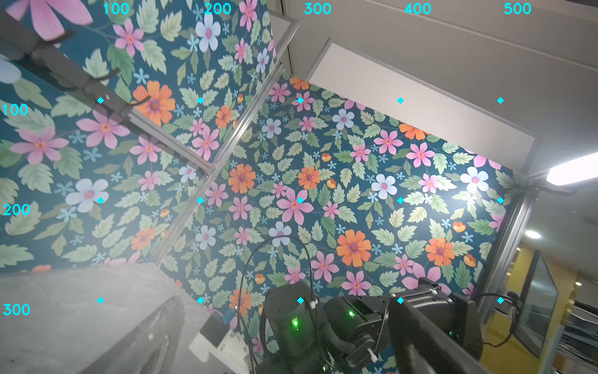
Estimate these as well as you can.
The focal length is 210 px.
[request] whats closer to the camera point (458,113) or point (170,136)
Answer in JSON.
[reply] {"estimate": "point (170,136)"}
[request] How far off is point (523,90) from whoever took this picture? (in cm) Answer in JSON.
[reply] {"estimate_cm": 144.5}
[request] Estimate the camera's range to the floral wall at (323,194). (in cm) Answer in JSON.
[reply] {"estimate_cm": 80.9}
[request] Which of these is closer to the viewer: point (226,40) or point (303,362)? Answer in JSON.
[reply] {"estimate": "point (303,362)"}
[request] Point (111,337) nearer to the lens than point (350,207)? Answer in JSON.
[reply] {"estimate": true}
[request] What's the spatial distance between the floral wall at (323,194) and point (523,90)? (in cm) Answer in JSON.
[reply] {"estimate_cm": 175.6}
